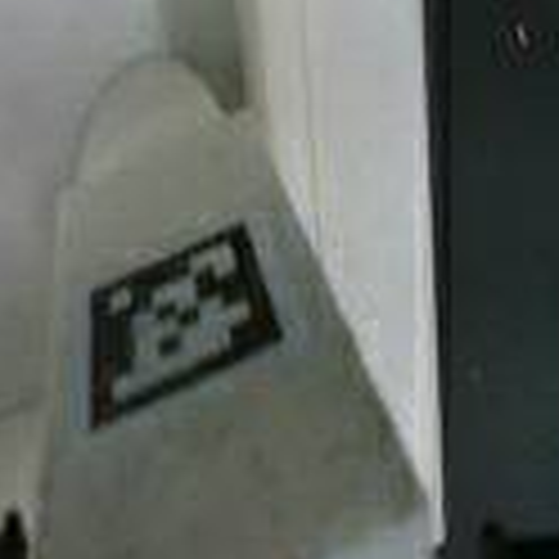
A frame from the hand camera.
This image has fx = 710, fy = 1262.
What's the distance from my viewpoint to the spot at 78,480, in mm? Answer: 70 mm
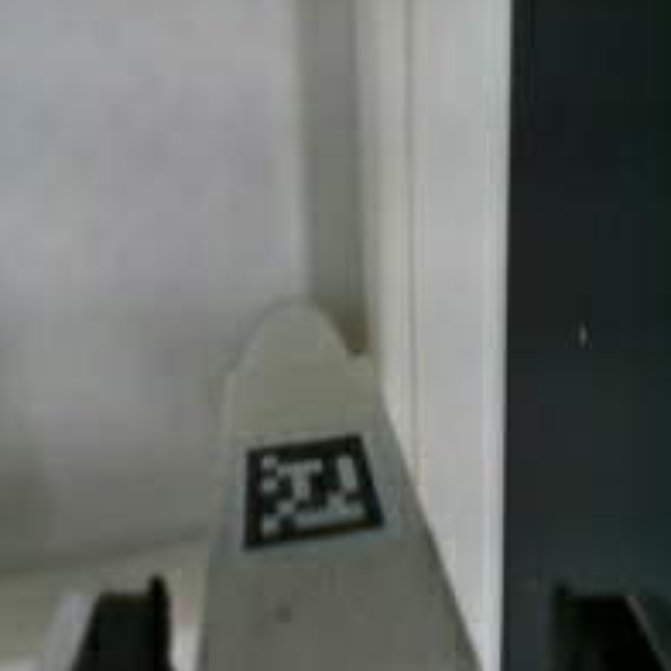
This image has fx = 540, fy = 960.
What's the distance from my viewpoint to the spot at 207,480, in mm? Answer: 148 mm
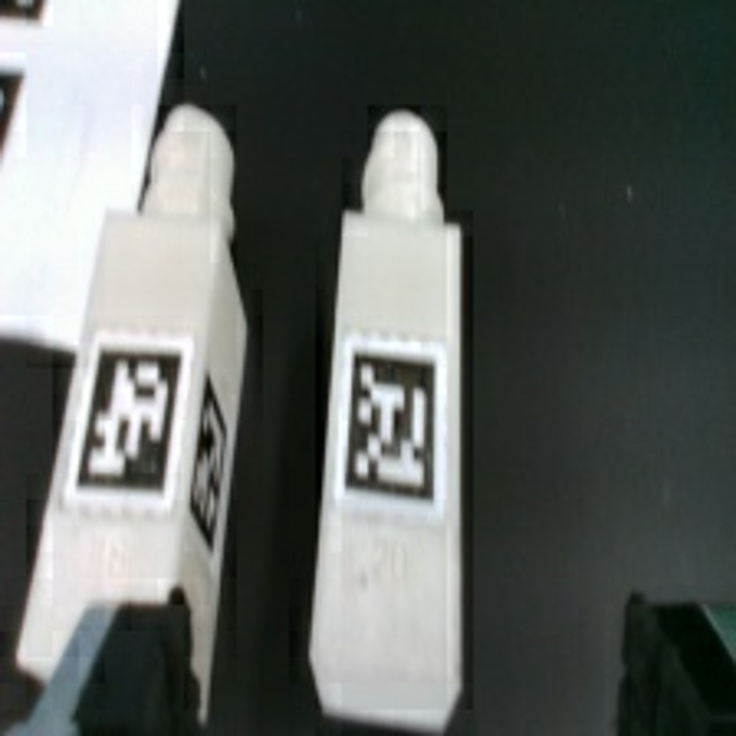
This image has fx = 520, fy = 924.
What's the distance from my viewpoint to the spot at 714,297, in mm? Answer: 164 mm
